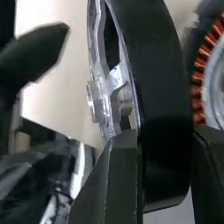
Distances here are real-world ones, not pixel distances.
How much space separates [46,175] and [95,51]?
6.2cm

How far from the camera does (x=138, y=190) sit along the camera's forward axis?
6.7 centimetres

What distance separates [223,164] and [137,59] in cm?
3.3

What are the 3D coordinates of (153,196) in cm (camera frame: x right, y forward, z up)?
(1.1, 9.3, -2.2)

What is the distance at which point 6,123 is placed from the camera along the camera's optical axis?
21.9cm

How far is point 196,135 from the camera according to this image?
87 mm

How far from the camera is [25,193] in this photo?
16.5cm

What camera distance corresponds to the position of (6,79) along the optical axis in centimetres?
21.9

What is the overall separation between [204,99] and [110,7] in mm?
71

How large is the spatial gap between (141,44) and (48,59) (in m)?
0.133

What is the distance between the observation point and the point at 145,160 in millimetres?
86

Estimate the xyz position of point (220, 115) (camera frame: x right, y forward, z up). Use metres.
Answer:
(0.046, 0.146, -0.002)

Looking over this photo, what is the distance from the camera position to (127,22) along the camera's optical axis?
9.3cm

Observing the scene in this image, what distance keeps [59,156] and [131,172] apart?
3.91 inches

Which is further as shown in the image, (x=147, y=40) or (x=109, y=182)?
(x=147, y=40)

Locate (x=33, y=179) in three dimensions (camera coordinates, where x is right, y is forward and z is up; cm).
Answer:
(-3.6, 16.2, -3.1)

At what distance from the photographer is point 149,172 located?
88mm

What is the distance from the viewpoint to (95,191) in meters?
0.068
